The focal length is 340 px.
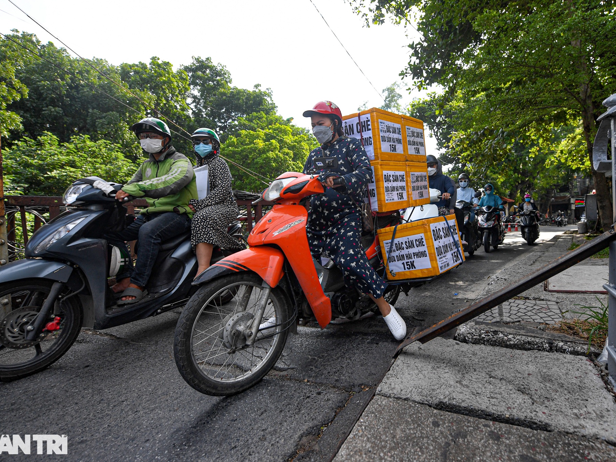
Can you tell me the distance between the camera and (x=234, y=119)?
32.2m

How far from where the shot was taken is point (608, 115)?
1.55m

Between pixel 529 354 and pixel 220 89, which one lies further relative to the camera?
pixel 220 89

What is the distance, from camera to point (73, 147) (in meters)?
10.7

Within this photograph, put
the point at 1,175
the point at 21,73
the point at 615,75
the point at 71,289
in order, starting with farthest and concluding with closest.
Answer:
the point at 21,73, the point at 615,75, the point at 1,175, the point at 71,289

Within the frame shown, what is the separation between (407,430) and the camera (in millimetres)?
1469

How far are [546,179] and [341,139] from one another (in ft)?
97.2

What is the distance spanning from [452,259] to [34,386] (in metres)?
3.17

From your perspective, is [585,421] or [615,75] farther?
[615,75]

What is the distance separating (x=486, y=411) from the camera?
5.06 feet

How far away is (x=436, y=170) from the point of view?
20.0ft

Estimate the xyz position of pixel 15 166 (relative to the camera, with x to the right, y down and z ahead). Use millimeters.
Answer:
(-7280, -1612, 8720)

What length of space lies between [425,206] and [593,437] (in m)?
3.68

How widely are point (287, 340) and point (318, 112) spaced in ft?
5.99

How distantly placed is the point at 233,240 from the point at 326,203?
1286mm

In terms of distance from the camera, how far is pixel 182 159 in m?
3.18

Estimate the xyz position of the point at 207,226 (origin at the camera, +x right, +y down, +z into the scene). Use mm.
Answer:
(-918, -41, 3156)

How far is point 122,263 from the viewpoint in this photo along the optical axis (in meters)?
2.89

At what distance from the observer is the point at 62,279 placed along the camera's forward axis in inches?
90.6

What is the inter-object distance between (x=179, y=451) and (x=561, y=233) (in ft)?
49.9

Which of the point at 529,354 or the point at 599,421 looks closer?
the point at 599,421

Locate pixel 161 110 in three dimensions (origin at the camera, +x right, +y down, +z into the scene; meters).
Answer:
(-10.31, -8.47, 24.37)

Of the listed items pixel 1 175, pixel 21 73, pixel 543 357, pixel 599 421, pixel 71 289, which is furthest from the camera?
pixel 21 73
